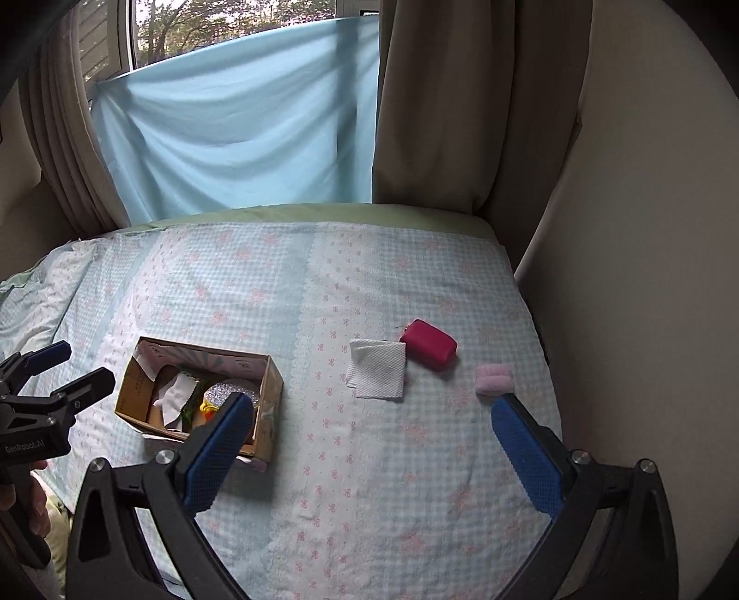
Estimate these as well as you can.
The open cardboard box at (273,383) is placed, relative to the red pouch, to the left in this shot.
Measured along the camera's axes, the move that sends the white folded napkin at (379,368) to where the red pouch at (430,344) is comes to 9.7 cm to the right, 4.1 cm up and 1.7 cm forward.
